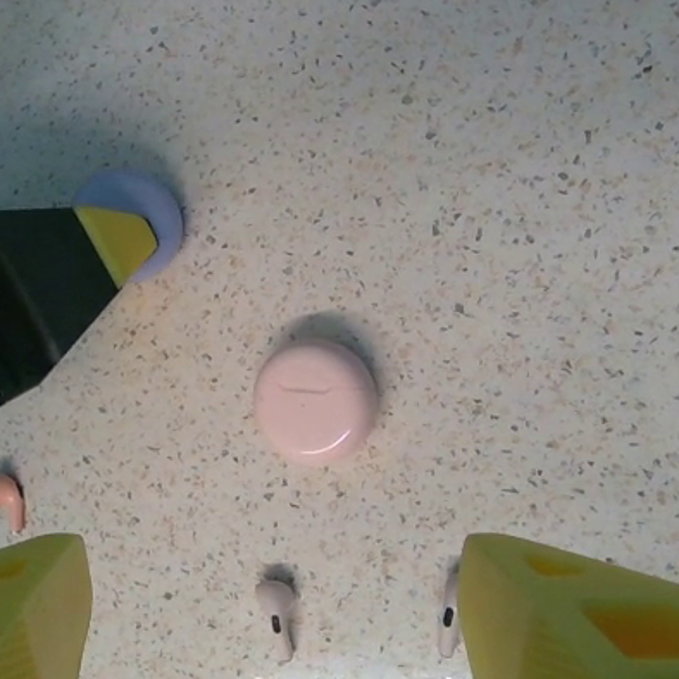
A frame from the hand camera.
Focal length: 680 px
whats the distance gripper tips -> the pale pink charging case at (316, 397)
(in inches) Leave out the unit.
6.4
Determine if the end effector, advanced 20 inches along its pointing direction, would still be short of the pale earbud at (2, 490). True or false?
False.
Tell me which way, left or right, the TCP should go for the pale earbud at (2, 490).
left
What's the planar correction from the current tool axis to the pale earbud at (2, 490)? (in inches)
left 5.2, down 6.1
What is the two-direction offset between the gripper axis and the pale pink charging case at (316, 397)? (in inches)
right 0.7, down 2.6
